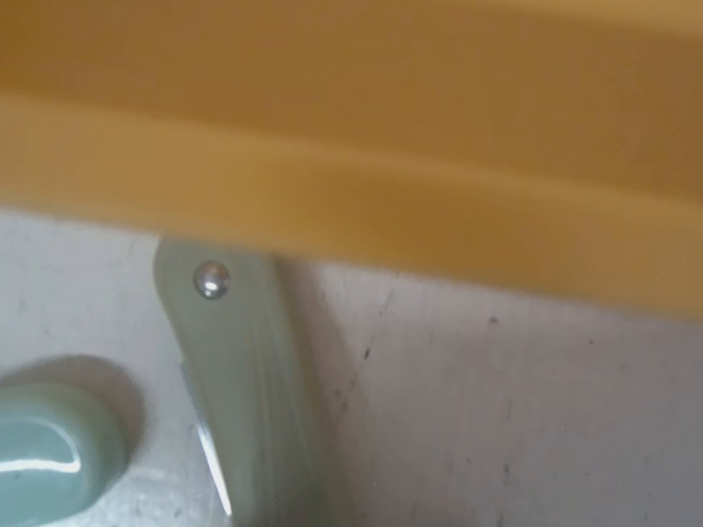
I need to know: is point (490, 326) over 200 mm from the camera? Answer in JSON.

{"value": false}

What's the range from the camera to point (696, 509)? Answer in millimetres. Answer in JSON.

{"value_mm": 98}

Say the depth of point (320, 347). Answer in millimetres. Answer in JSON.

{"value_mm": 93}

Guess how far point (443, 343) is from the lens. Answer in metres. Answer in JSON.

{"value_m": 0.094}

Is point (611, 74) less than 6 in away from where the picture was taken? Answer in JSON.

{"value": true}

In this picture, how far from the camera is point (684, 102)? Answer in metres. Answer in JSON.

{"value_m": 0.096}

